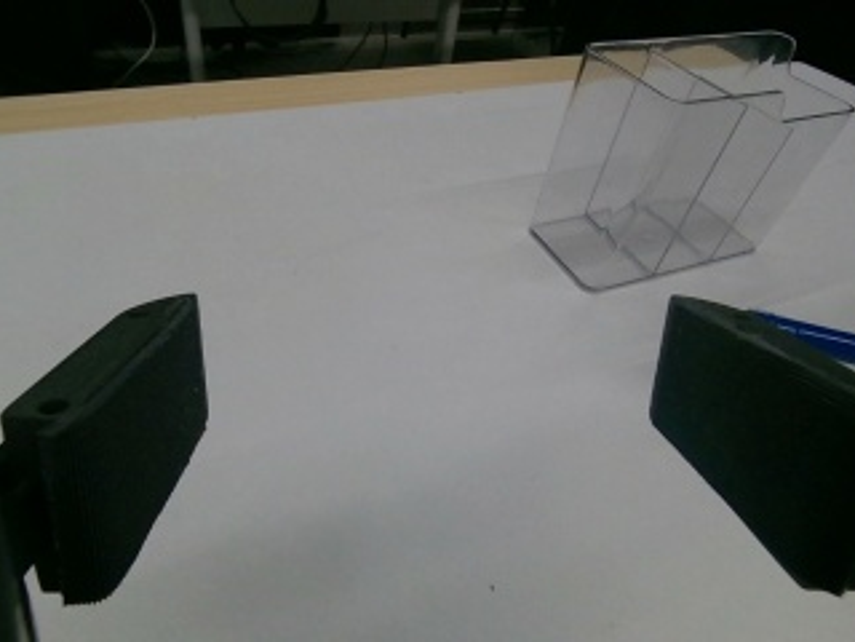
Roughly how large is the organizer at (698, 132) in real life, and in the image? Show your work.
True size ≈ 13.6 cm
Opposite edges: (550, 169), (824, 151)
Apparent size = √((824 - 550)² + (169 - 151)²) = 275 px
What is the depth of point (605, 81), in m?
0.250
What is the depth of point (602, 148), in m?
0.262
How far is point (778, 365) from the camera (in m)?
0.079
